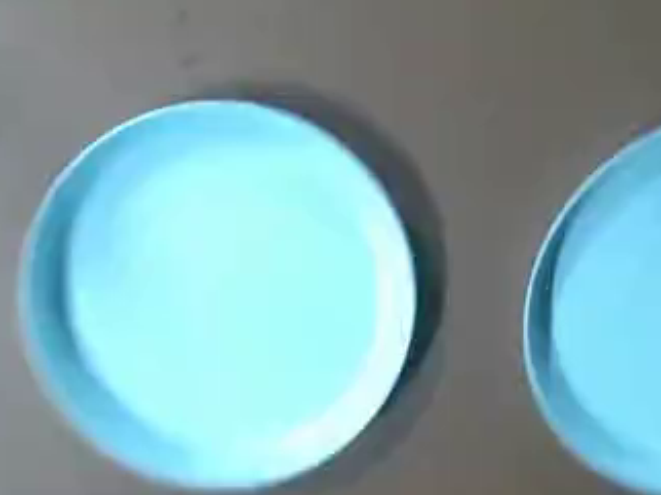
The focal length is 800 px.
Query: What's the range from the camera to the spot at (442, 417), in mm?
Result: The spot at (442, 417) sits about 402 mm away.
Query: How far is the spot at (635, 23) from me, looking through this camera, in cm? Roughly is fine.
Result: Roughly 38 cm from the viewpoint.
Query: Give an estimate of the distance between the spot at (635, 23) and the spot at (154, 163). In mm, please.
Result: That's roughly 228 mm.
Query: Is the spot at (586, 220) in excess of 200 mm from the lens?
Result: Yes
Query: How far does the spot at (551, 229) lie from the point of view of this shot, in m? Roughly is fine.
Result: 0.38 m, roughly.
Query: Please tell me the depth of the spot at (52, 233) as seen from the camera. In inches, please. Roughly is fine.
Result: Somewhere near 15 in.
